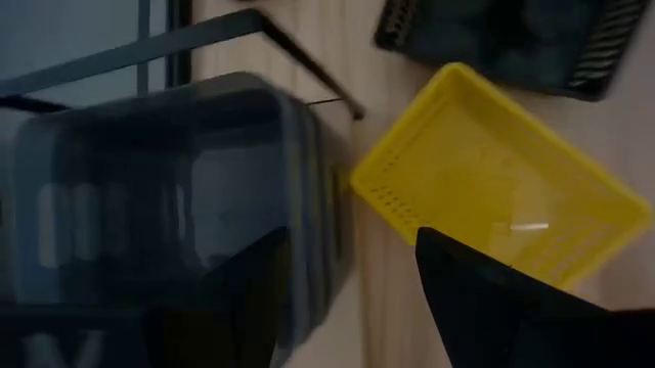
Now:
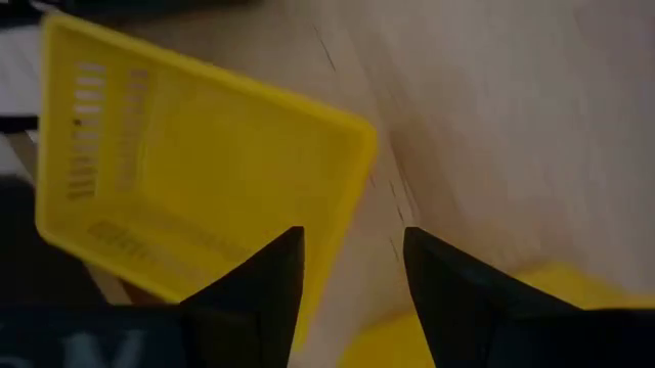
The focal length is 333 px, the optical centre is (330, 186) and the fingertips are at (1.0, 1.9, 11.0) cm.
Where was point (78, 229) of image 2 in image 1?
[369, 188]
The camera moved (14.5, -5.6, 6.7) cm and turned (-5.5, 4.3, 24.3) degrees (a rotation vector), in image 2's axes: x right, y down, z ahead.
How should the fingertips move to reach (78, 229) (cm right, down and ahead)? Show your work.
In image 1: (369, 188)
Lens distortion: small
Corrected for the turn = (369, 188) rotated by (5.5, -4.3, -24.3) degrees = (335, 146)
Shift in x = 335 - 78 = 257 px
Pixels from centre = 335 - 330 = 5 px
Depth = (focal length × move right - pixels from centre × move ahead) / shift = (333 × 14.5 - 5 × 6.7) / 257 = (4828.5 - 33.5) / 257 = 4795 / 257 = 18.7 cm
Right of the camera ≈ -14.4 cm
Down from the camera ≈ 2.4 cm
From the fingertips = (right, down, depth) - fingertips = (-14.4, 2.4, 18.7) - (1.0, 1.9, 11.0) = (-15.4, 0.5, 7.7) cm
Between the fingers? no
